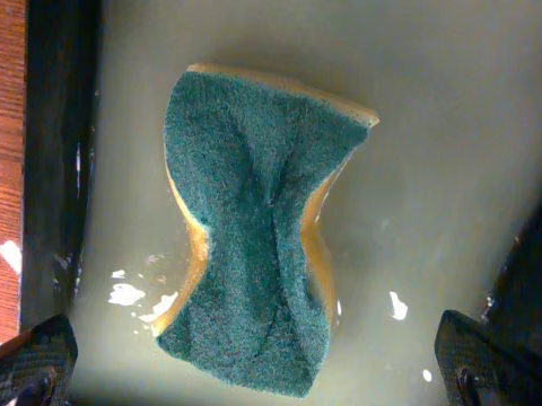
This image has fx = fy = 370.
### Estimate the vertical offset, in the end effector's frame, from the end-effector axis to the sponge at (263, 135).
Up by 0.040 m

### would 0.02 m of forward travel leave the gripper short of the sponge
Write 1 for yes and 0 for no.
1

